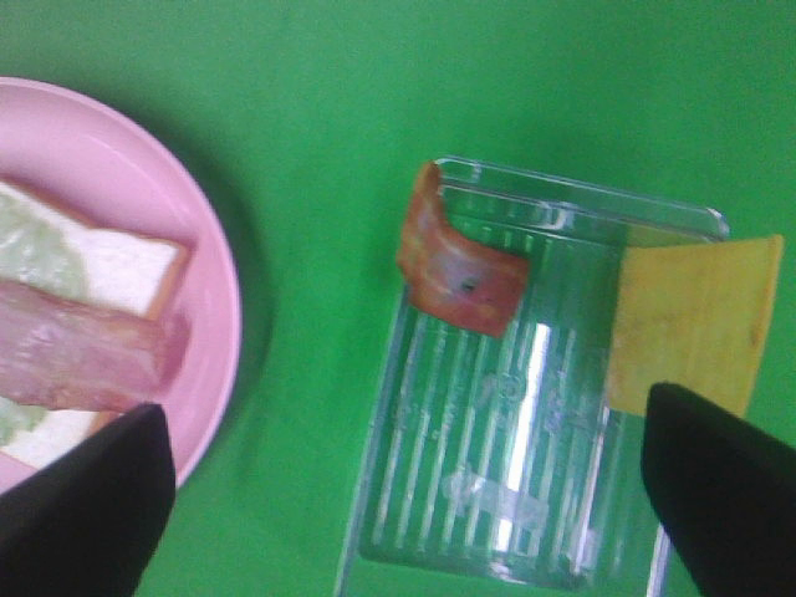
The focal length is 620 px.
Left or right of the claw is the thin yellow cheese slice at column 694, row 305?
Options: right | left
right
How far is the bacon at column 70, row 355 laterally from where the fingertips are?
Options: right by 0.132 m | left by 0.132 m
left by 0.132 m
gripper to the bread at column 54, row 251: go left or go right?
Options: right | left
left
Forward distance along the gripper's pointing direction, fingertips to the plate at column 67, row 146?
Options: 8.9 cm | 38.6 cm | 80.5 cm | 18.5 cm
18.5 cm
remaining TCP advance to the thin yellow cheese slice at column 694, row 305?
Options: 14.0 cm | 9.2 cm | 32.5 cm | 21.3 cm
14.0 cm
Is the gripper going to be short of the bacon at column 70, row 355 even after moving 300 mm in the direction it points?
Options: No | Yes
No
